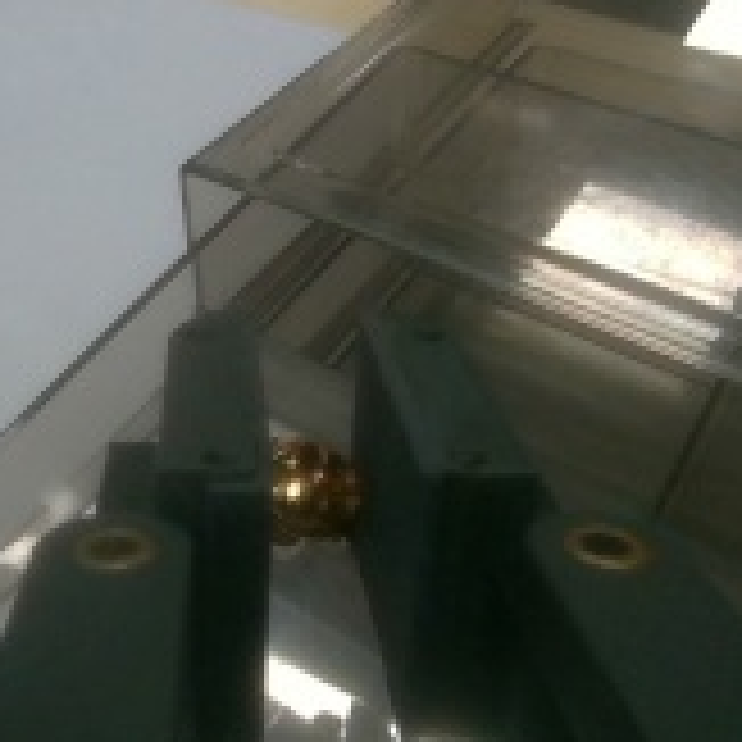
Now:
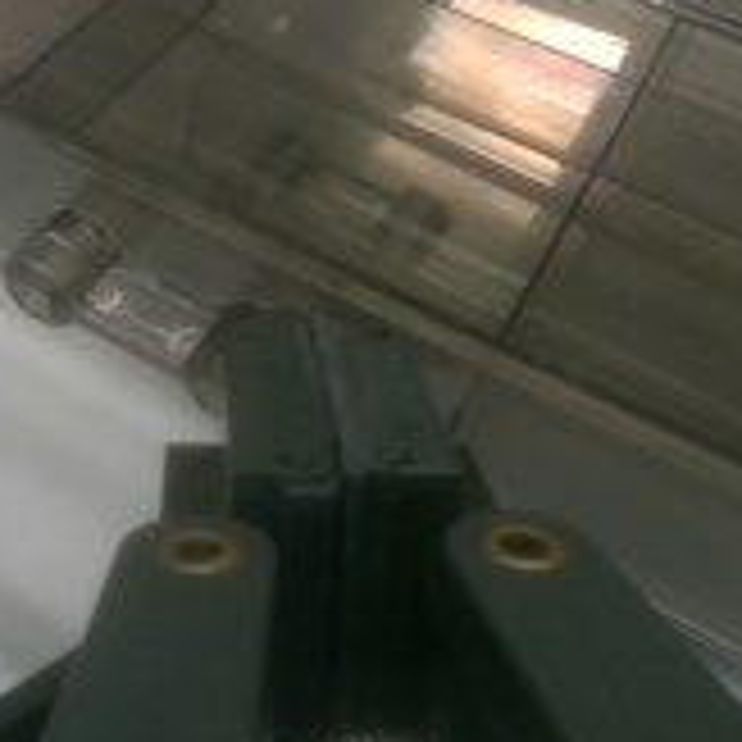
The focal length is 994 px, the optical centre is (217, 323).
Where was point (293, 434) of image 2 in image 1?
on the gripper
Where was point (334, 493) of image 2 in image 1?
on the gripper
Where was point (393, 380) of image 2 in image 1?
on the gripper
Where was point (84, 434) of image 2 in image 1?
out of view
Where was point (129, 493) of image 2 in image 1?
out of view
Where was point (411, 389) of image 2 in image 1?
on the gripper
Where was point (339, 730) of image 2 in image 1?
on the gripper
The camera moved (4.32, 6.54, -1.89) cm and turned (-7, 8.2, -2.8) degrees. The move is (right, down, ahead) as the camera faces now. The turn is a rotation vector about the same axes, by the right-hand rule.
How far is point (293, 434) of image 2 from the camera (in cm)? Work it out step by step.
Match in image 1: it moves with the camera, so can't triangulate
Estimated depth: about 8.2 cm
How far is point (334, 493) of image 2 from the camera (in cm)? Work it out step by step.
Match in image 1: it moves with the camera, so can't triangulate
Estimated depth: about 7.7 cm
